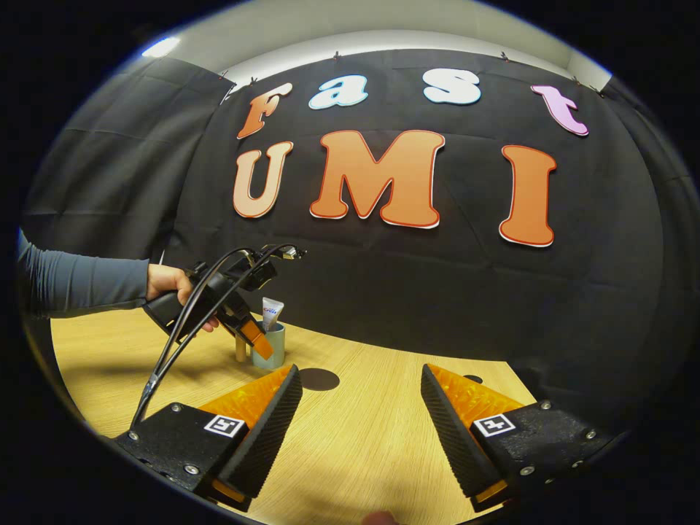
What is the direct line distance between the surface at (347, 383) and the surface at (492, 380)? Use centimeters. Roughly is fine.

34 cm

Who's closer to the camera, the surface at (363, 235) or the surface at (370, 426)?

The surface at (370, 426)

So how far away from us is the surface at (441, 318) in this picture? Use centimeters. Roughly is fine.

54 cm

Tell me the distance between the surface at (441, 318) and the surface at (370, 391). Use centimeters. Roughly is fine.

28 cm

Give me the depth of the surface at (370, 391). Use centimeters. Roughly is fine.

38 cm

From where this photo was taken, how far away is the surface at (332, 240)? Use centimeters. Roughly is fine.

63 cm

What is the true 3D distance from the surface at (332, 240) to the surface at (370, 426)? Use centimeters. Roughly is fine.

51 cm

